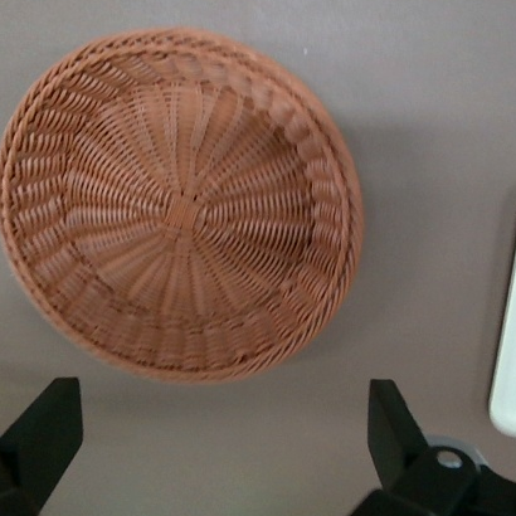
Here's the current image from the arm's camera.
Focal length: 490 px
The along-axis distance from the fingertips to the basket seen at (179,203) works out to 26.5 cm.
The side offset from the fingertips to the basket works out to 6.0 cm left.
In the eye-in-hand camera, the up/down gap between the gripper's aim and the basket is 3.1 cm up.
